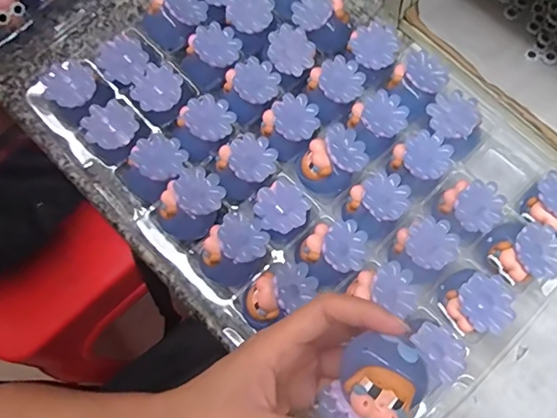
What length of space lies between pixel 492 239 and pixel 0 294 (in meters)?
0.646

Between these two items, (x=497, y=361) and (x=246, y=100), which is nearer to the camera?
(x=497, y=361)

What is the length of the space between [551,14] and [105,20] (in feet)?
1.328

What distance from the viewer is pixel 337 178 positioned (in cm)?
35.2

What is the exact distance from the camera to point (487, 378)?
1.064 feet

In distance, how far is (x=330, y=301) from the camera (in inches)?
8.96

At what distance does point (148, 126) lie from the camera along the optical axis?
396 millimetres

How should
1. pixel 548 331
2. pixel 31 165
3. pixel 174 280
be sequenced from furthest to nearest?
pixel 31 165 → pixel 174 280 → pixel 548 331

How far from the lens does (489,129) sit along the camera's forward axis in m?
0.356

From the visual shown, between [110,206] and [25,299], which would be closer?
[110,206]

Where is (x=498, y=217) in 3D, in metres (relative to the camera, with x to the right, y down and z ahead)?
(0.154, 0.006, 0.320)

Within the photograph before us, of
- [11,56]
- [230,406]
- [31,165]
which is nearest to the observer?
[230,406]

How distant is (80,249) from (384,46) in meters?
0.496

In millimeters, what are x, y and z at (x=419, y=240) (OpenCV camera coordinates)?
(97, 22, 321)

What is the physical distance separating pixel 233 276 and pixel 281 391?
0.104 meters

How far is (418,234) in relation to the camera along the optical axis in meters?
0.321

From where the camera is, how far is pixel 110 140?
37.9 centimetres

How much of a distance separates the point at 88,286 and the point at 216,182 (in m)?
0.408

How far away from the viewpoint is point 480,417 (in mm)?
318

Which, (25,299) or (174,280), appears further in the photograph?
(25,299)

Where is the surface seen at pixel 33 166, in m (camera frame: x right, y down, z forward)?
(-0.318, -0.056, 0.672)

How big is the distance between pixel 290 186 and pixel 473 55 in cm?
19.9

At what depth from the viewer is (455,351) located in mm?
288
